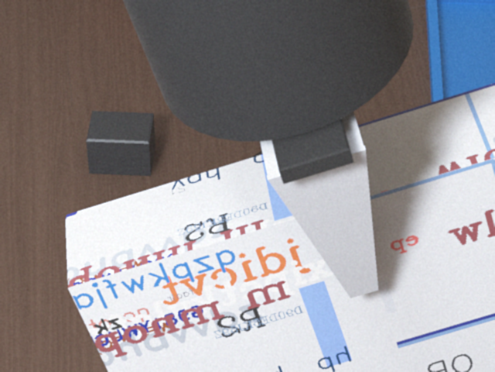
range to the spot at (62, 16) (inches):
41.8
depth to the block at (121, 143) (inches):
36.9
the spot at (63, 0) distance to camera (inches):
42.3
deeper of the spot at (425, 353) and the spot at (414, 94):
spot at (414, 94)
distance from camera to the spot at (81, 84) (inches):
39.9
